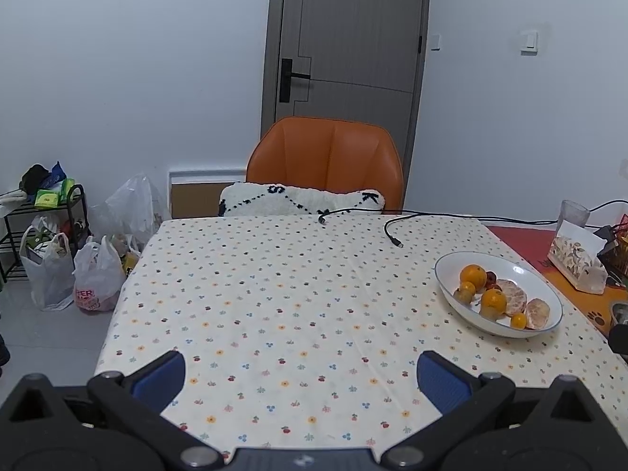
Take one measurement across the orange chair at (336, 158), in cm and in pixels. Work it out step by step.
True size ≈ 45.2 cm
Endpoints: (258, 142), (403, 172)
Size in the image = √((403 - 258)² + (172 - 142)²) = 148 px
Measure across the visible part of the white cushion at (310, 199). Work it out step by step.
True size ≈ 48.2 cm
Endpoints: (219, 199), (384, 199)
Size in the image = 384 - 219 = 165 px
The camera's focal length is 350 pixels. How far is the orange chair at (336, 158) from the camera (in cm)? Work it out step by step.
Distance = focal length · true size / size in the image = 350 · 45.2 / 148 = 106.9 cm
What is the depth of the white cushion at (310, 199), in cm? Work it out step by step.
Distance = focal length · true size / size in the image = 350 · 48.2 / 165 = 102.2 cm
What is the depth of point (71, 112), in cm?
144.7
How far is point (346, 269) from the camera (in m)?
0.541
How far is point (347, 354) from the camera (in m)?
0.378
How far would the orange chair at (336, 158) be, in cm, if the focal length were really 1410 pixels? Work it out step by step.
Distance = focal length · true size / size in the image = 1410 · 45.2 / 148 = 430.6 cm
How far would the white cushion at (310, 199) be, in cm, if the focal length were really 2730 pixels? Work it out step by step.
Distance = focal length · true size / size in the image = 2730 · 48.2 / 165 = 797.5 cm
